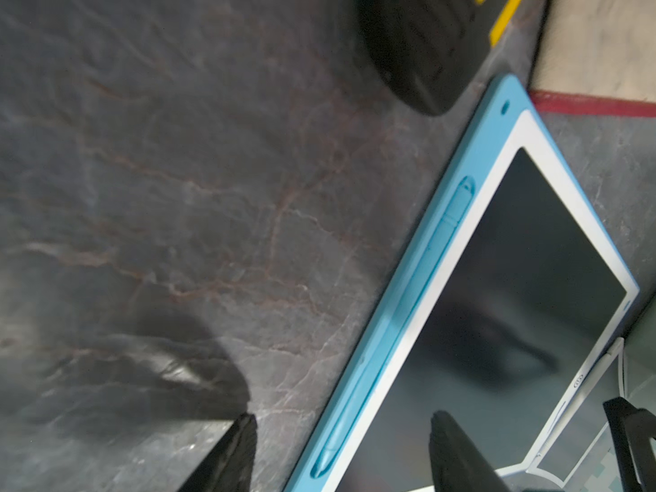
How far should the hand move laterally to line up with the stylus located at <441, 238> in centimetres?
Right by 3.6 cm.

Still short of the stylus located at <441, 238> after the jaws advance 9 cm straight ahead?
Nope.

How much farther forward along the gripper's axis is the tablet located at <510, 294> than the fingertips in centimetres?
6.2 cm.

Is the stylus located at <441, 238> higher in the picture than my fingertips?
Yep.

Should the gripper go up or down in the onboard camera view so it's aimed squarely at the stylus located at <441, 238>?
Up.

